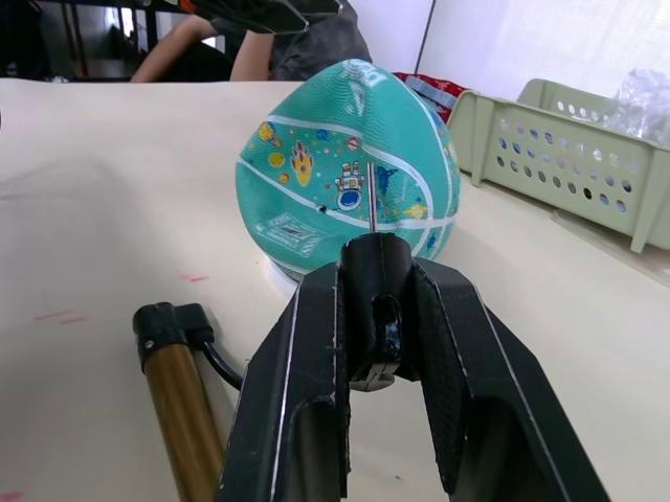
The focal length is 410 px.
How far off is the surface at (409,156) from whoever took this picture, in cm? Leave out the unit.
27
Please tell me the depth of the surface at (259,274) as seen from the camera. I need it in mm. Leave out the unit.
347
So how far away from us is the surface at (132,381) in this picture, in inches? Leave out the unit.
10
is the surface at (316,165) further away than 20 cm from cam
yes
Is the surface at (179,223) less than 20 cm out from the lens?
no
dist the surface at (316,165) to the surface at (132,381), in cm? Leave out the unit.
20
